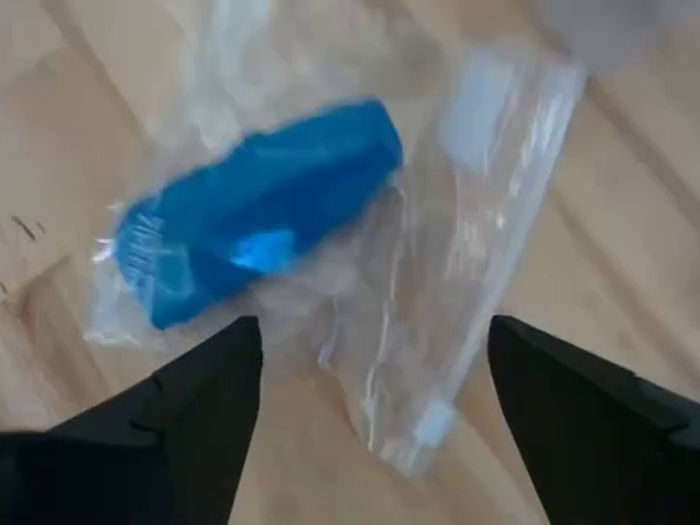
measured depth of the point at (267, 115) (meters)	0.208
estimated 3D distance, the point at (365, 158) to the point at (591, 239) (meters)	0.108
the point at (365, 158)-the point at (457, 223) closer to camera	point at (365, 158)
the point at (591, 239) z-depth (meters)	0.204
less depth (the point at (280, 172) vs the point at (407, 423))	point at (280, 172)
